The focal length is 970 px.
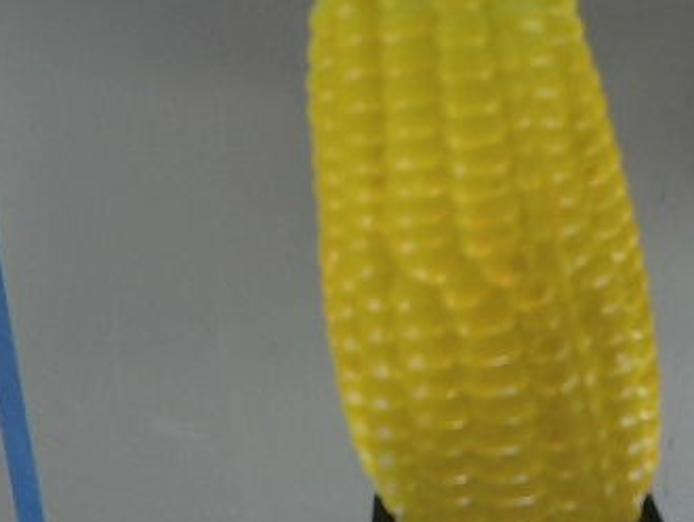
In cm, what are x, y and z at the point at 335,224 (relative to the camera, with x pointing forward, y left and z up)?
(12.9, 0.1, 0.5)

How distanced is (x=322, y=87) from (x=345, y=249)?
2.2cm

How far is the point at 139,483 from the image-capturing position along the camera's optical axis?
33.9cm

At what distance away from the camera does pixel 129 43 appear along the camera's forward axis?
0.284 meters

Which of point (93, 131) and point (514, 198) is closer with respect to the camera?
point (514, 198)

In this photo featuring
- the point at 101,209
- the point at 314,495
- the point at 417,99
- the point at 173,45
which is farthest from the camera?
the point at 314,495

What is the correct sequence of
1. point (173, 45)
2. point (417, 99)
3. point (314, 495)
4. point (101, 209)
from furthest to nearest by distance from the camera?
point (314, 495), point (101, 209), point (173, 45), point (417, 99)

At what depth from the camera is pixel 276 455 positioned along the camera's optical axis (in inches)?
12.92

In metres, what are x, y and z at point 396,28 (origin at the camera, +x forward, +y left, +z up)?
(0.121, -0.006, 0.029)

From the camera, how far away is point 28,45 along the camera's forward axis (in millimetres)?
288

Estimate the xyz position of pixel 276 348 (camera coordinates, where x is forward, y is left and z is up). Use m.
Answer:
(0.314, 0.022, -0.027)

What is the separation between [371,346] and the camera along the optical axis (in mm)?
128

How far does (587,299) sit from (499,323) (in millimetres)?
13

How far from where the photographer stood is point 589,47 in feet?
0.870

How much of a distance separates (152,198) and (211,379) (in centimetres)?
6.2

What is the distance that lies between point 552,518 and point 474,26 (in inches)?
2.53

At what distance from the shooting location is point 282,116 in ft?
0.936

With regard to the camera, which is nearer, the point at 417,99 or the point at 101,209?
the point at 417,99

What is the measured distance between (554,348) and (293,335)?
193 millimetres

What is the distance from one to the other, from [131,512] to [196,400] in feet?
0.165

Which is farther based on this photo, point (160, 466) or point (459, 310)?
point (160, 466)

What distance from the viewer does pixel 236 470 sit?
1.090 ft

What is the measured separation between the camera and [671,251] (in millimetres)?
283
